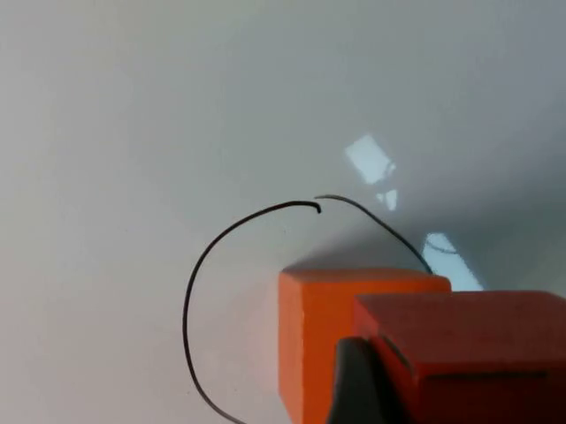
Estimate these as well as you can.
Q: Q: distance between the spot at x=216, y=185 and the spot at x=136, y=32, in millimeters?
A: ~69 millimeters.
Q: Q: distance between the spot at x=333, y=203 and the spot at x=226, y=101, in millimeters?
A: ~61 millimeters.
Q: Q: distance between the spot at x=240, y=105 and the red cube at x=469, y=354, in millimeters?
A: ~156 millimeters.
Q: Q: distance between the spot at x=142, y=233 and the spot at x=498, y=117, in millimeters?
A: ~160 millimeters.
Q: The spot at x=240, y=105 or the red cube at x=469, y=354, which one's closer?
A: The red cube at x=469, y=354.
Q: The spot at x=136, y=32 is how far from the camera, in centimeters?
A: ~22.0 centimeters.
